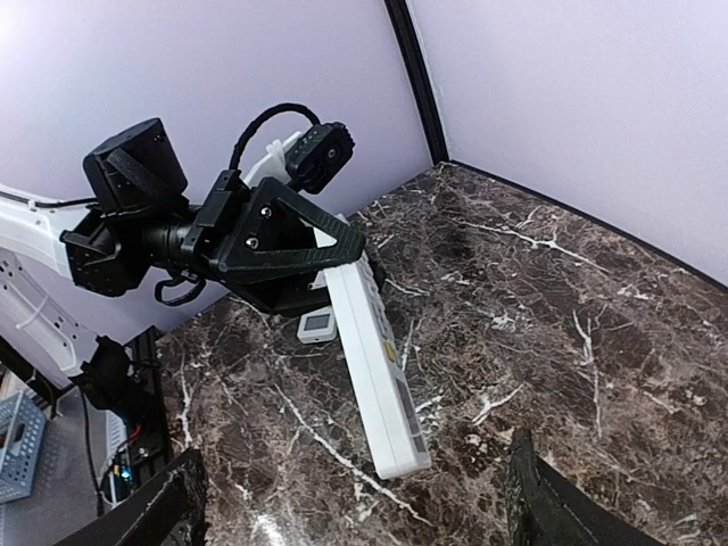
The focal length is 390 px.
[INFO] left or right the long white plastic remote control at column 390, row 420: Right.
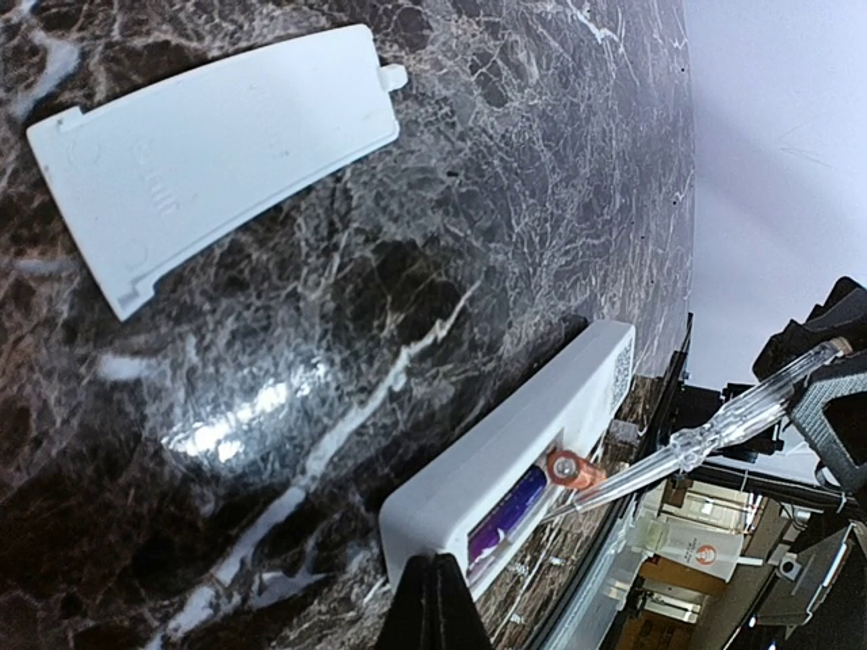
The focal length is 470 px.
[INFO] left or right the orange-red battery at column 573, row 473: Right.
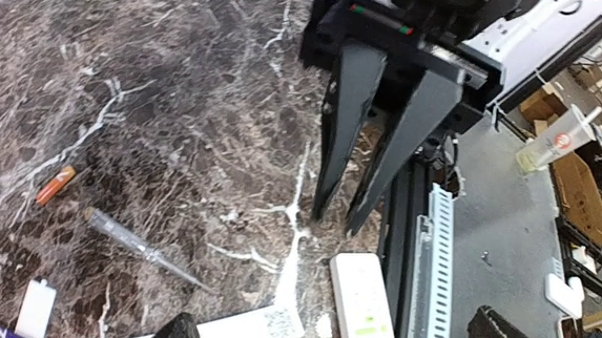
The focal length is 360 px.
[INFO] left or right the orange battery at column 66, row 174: Left.
